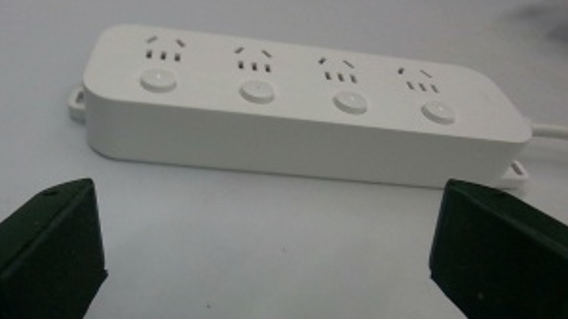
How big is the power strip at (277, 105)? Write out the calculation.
True span ≈ 20.1 cm
Edge pixels: (81, 87), (531, 130)
Span in pixels = sqrt((531 - 81)^2 + (130 - 87)^2) = 452 px
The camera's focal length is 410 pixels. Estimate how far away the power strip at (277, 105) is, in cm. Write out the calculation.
Distance from the camera = focal length * true span / span in pixels = 410 * 20.1 / 452 = 18.2 cm
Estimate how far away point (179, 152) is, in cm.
18.1
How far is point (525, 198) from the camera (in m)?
0.205
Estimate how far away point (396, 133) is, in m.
0.176
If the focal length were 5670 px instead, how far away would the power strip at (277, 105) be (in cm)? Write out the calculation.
Distance from the camera = focal length * true span / span in pixels = 5670 * 20.1 / 452 = 252.1 cm
